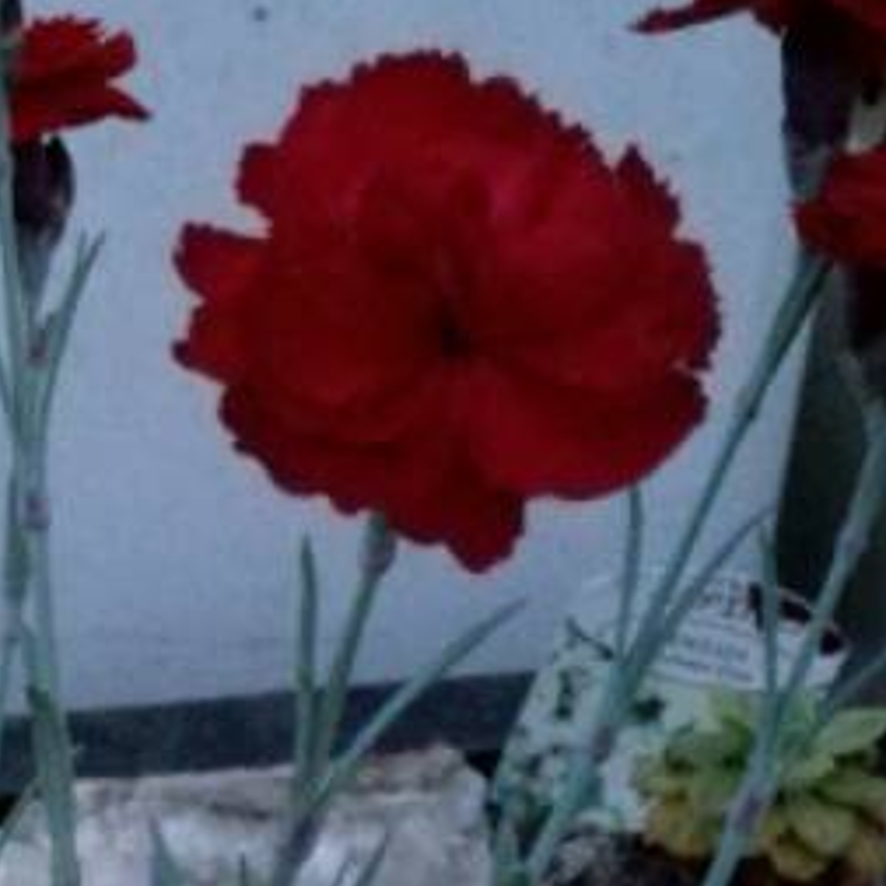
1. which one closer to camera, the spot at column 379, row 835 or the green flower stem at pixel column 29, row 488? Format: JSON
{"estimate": "green flower stem at pixel column 29, row 488"}
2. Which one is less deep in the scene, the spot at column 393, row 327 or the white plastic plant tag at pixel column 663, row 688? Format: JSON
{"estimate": "spot at column 393, row 327"}
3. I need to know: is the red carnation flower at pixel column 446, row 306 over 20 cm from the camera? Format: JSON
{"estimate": true}
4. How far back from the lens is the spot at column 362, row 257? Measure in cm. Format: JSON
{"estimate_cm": 31.1}
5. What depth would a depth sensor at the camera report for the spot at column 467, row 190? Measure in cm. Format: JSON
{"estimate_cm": 31.1}
